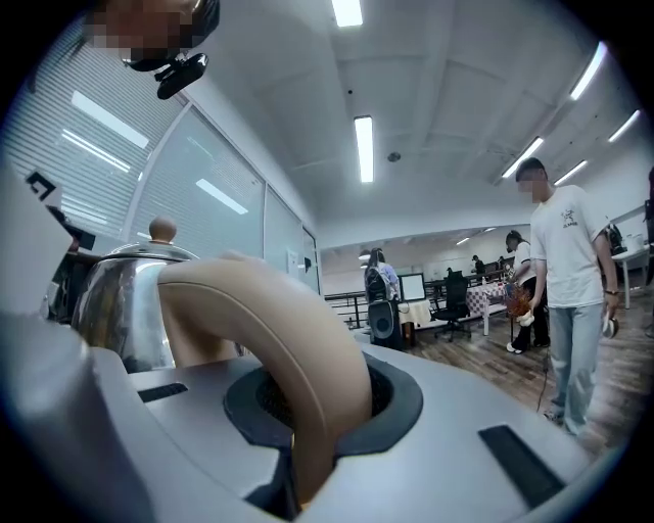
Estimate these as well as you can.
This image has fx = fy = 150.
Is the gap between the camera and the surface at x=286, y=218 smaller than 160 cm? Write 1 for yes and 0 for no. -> 0
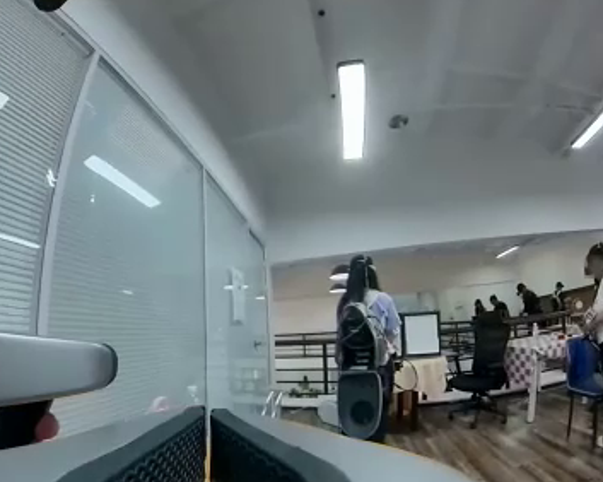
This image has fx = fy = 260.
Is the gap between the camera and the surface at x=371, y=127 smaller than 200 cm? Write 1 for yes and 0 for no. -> 0
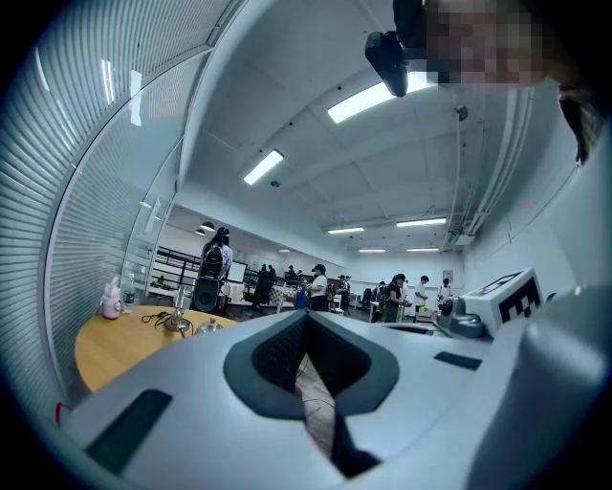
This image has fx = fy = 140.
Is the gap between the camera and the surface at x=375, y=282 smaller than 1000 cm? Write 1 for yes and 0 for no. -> 1
